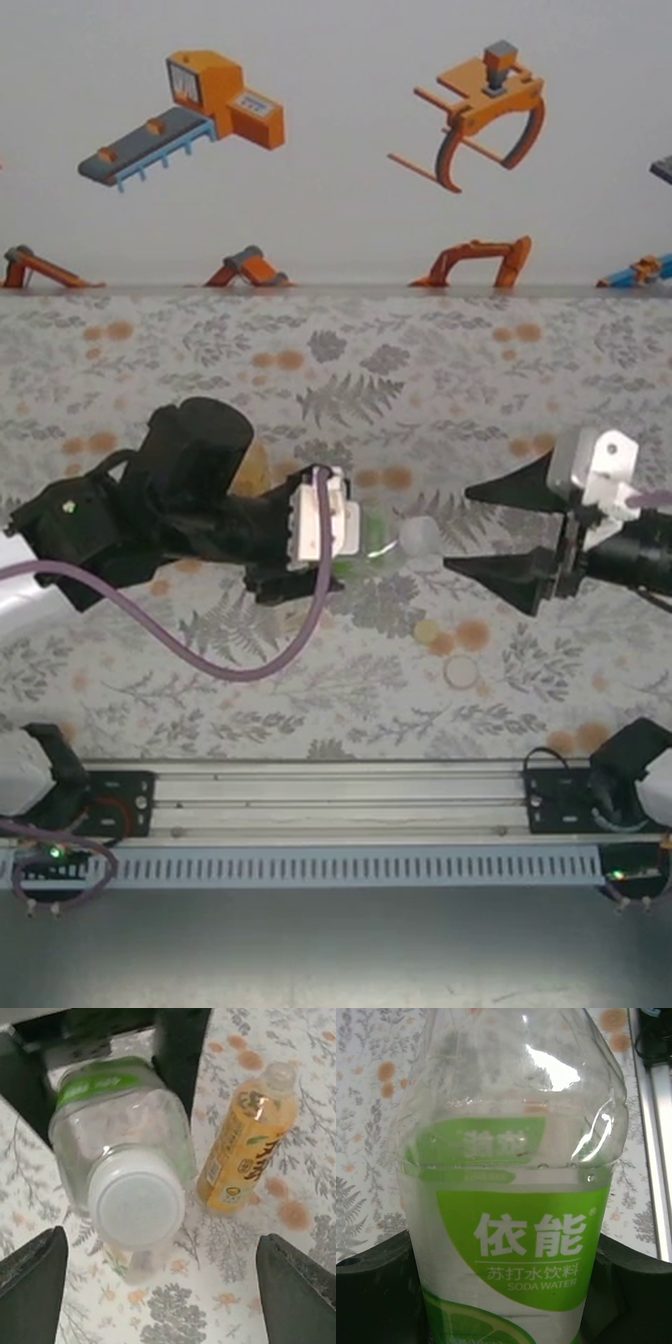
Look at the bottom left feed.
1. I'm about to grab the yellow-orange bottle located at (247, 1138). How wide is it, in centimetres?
5.6 cm
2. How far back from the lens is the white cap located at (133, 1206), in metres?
0.167 m
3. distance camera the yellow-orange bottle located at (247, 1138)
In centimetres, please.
47.3 cm
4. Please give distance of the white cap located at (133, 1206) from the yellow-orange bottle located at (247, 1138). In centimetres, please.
32.2 cm
